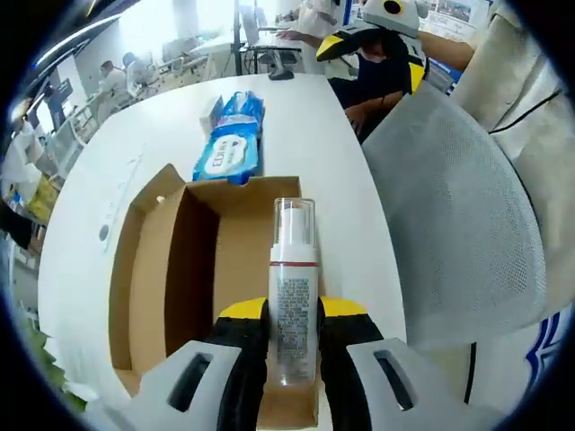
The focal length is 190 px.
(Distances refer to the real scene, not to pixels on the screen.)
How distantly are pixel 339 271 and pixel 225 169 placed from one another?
0.824ft

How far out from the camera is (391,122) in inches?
12.92

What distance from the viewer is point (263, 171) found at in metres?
0.35

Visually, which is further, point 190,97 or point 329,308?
point 190,97

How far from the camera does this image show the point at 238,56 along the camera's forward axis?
0.72 meters

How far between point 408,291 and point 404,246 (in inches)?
3.21

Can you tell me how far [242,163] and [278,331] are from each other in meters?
0.28

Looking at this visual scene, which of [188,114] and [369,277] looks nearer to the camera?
[369,277]

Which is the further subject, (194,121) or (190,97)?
(190,97)

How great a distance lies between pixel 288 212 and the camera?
11.7cm

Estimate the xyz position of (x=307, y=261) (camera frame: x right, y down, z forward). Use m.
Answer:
(0.007, 0.027, 0.104)

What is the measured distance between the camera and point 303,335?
87 millimetres

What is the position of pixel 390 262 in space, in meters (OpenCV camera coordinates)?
(0.157, 0.079, 0.275)

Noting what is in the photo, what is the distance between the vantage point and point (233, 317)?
80 mm

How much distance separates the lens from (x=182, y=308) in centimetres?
17.8

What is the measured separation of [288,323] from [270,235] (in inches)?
7.98

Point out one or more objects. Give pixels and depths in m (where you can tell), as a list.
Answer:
- clear pump bottle (293, 301)
- white tabletop (337, 144): 0.403 m
- blue wipes pack (230, 139): 0.347 m
- open box (171, 259): 0.178 m

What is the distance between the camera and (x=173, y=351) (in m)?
0.13
